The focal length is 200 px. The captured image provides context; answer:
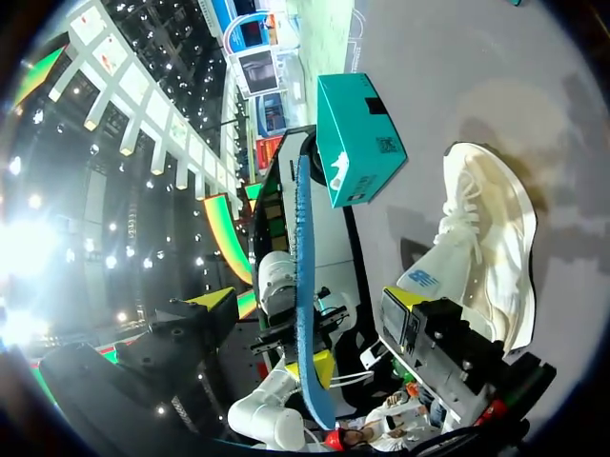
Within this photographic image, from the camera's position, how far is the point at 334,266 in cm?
256.3

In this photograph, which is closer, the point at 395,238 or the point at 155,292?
the point at 395,238

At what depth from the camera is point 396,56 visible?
0.286 m

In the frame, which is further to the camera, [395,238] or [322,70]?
[322,70]

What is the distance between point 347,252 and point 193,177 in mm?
6190

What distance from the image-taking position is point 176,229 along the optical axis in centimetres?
535.1

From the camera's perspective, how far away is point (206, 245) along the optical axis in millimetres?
6486

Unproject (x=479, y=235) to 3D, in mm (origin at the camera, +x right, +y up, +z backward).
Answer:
(171, -16, -146)

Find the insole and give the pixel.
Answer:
[302, 287]

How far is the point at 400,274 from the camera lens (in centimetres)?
54.1

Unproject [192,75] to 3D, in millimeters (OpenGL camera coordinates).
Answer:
(-4765, 5961, -5761)

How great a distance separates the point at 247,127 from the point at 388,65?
26.348 ft

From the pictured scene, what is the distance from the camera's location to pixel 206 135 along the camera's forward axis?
6.866m

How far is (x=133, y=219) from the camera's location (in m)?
3.933

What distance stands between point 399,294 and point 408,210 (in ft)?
1.333

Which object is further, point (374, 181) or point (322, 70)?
point (322, 70)

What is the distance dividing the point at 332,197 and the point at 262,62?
6361mm

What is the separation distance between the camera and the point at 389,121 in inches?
16.20
